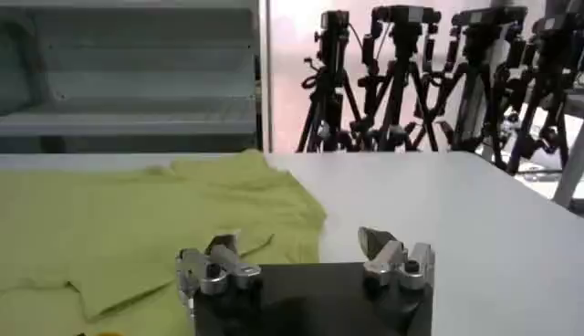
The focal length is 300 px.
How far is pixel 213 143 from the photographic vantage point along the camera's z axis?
4.401 feet

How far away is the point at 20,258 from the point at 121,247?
8.9 centimetres

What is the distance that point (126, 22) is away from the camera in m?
1.17

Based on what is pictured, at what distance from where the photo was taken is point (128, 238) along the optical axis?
0.31 meters

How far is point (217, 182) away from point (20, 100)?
3.988 ft

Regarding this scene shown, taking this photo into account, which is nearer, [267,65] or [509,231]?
[509,231]

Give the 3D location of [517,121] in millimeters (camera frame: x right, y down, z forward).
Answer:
(887, -206, 1193)

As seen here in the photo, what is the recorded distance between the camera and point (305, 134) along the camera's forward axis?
1.32 m

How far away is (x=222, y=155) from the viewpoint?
21.00 inches

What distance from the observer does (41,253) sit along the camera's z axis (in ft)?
0.95

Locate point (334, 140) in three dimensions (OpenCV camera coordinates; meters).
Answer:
(0.132, -0.114, 1.027)

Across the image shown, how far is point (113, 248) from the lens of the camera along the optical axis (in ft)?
0.98

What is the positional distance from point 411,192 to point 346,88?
76.0 centimetres

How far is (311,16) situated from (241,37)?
0.32m

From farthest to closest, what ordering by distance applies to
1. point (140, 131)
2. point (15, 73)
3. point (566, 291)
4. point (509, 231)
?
point (15, 73)
point (140, 131)
point (509, 231)
point (566, 291)

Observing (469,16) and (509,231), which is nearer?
(509,231)

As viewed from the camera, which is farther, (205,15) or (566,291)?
(205,15)

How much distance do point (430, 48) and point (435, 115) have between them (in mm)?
268

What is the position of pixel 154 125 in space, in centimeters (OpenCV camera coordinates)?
(-45.5, -15.5, 97.0)

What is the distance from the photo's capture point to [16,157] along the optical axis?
52.1 centimetres

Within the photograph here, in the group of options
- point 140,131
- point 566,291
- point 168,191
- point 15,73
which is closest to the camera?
point 566,291

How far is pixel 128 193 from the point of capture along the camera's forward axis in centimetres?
40.3

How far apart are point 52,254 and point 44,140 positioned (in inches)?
51.00
